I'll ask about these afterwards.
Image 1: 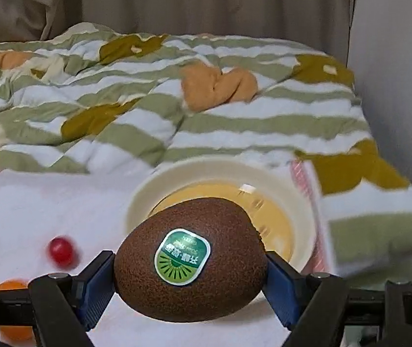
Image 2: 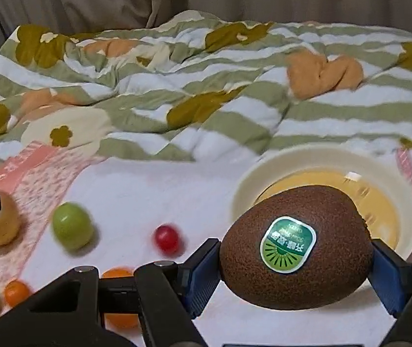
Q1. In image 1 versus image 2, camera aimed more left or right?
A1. Right.

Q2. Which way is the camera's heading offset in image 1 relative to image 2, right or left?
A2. Right.

